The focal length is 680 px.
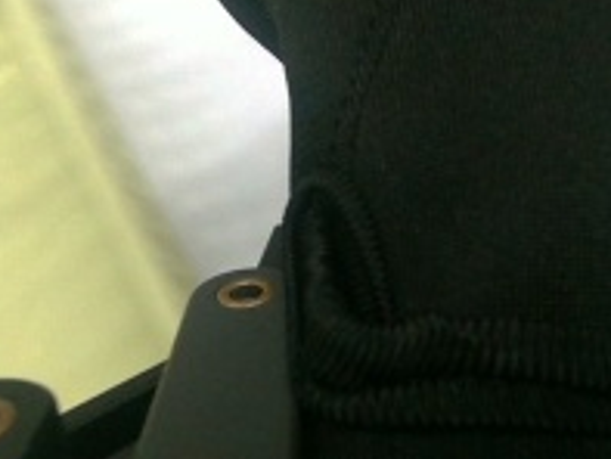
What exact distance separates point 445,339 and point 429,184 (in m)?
0.017

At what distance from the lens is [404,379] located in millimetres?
65

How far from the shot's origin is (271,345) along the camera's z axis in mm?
73

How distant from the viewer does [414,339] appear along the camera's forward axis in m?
0.066

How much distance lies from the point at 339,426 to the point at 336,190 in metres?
0.025

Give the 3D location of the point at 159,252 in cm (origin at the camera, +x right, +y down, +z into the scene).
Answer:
(-4.6, 0.7, 23.1)

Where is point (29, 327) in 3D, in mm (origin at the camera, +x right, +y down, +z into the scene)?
(-85, 30, 232)

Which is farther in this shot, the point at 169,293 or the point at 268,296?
the point at 169,293

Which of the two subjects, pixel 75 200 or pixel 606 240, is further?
pixel 75 200

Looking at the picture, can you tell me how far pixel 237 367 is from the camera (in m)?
0.070

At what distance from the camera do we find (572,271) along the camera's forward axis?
6.6 centimetres

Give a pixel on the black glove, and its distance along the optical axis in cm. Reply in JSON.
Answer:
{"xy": [488, 69], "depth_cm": 7.1}

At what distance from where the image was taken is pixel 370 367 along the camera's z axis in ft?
0.217

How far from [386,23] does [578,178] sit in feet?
0.091

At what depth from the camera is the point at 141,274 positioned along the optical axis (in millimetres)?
231

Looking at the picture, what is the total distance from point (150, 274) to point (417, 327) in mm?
174

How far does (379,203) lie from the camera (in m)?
0.073

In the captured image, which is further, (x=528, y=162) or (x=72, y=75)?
(x=72, y=75)
